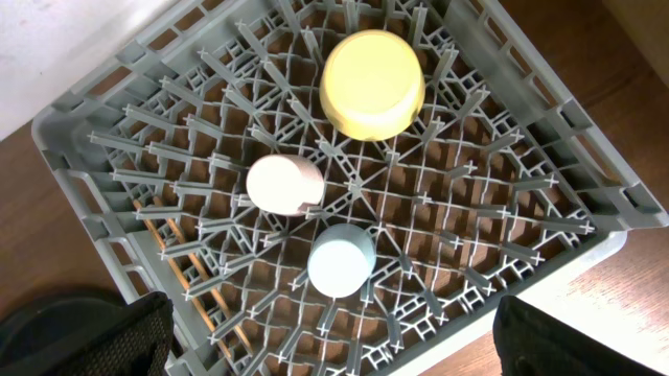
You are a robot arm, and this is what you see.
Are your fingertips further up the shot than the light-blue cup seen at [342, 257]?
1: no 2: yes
1
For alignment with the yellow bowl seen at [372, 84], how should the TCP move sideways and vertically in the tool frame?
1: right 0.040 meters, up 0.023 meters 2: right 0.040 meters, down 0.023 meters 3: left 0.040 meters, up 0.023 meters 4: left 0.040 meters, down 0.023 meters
1
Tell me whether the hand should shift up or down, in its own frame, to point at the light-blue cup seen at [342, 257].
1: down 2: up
1
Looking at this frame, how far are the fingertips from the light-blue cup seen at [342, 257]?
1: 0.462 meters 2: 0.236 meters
2
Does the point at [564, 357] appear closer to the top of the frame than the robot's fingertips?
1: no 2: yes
1
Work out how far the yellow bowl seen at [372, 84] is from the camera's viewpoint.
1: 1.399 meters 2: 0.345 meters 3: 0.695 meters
2
